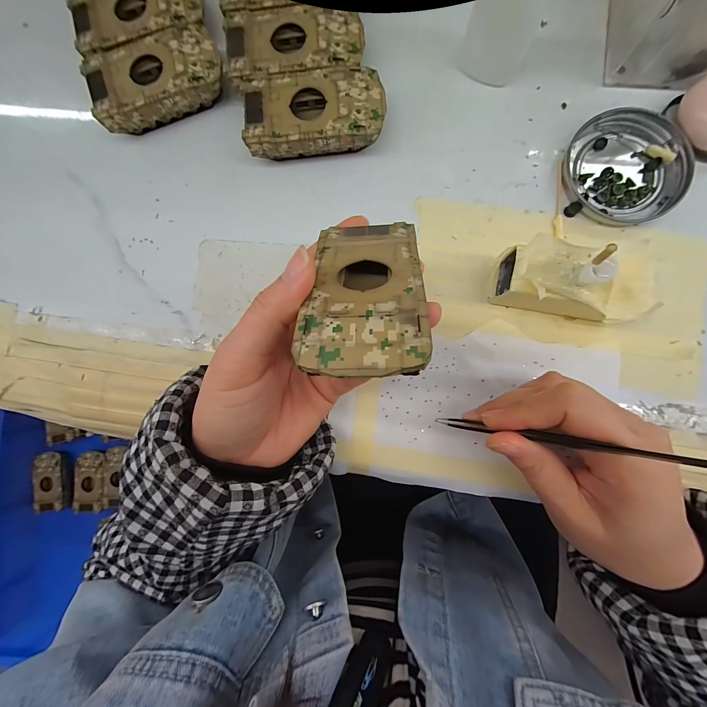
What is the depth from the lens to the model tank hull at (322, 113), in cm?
21.4
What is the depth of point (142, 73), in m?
0.210
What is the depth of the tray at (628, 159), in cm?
20.5
